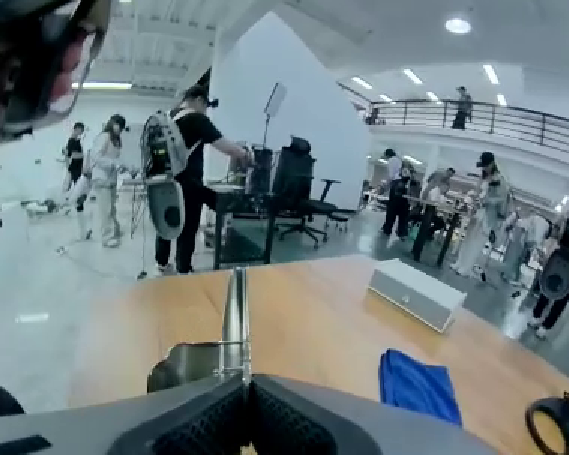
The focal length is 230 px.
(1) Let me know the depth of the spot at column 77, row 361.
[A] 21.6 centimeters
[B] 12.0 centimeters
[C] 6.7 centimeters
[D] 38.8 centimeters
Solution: [A]
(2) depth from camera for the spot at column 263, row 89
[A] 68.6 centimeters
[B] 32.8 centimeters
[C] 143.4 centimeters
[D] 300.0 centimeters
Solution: [D]
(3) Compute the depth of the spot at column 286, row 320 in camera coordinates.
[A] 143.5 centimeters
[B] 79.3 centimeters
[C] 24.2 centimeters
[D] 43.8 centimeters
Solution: [D]
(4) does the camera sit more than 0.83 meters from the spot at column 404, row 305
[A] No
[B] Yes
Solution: [A]
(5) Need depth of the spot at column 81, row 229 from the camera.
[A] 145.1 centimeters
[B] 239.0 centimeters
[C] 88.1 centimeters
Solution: [B]
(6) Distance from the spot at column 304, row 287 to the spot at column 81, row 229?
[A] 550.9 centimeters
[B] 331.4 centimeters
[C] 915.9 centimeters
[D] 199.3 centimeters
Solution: [B]
